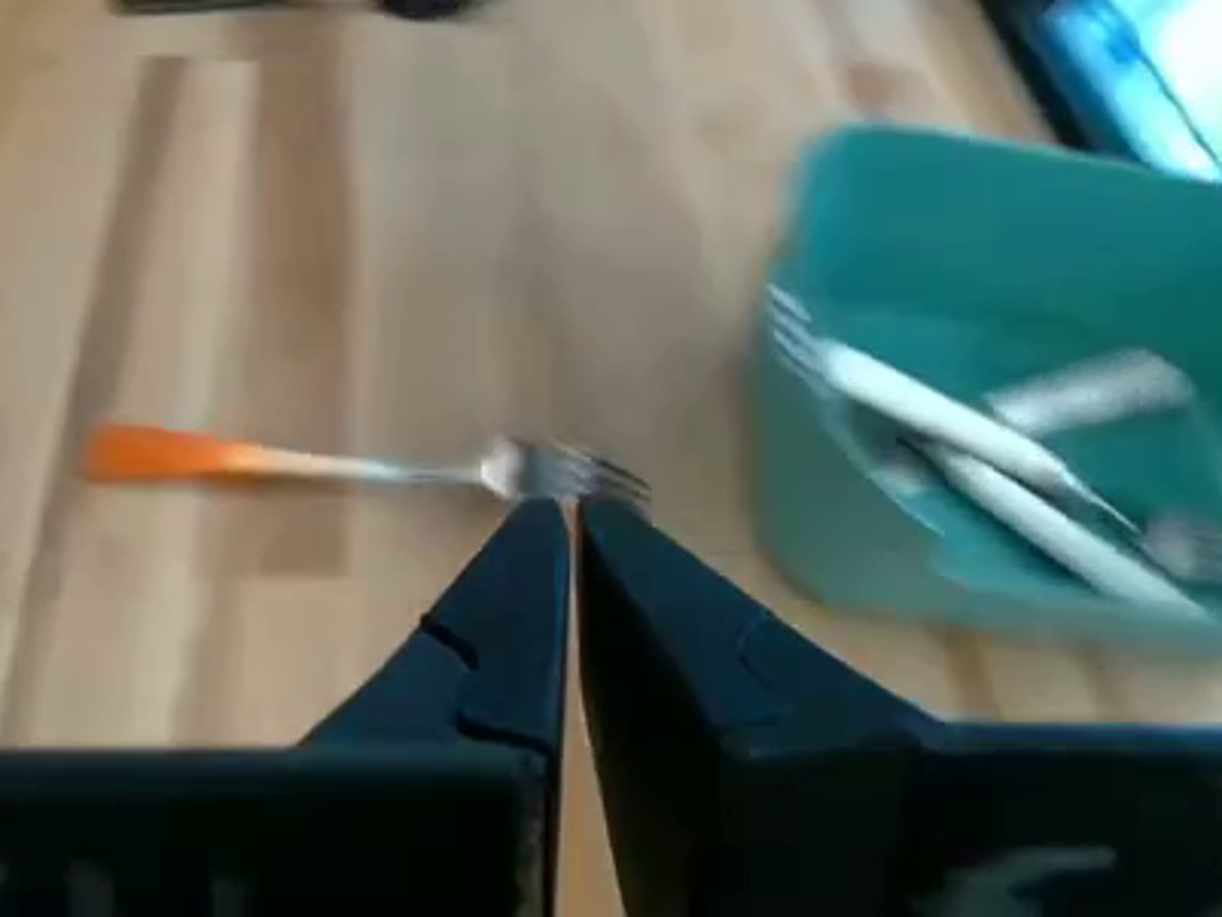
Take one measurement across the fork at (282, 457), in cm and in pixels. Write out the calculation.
True size ~ 17.1 cm
Opposite edges: (87, 448), (638, 476)
Size in the image = sqrt((638 - 87)**2 + (476 - 448)**2) = 552 px
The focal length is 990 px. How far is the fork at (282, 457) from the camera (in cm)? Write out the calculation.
Distance from the camera = focal length * true size / size in the image = 990 * 17.1 / 552 = 30.7 cm
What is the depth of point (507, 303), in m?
0.355
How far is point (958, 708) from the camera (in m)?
0.288
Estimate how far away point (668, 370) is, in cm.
34.8
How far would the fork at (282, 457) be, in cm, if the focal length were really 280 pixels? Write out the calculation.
Distance from the camera = focal length * true size / size in the image = 280 * 17.1 / 552 = 8.7 cm
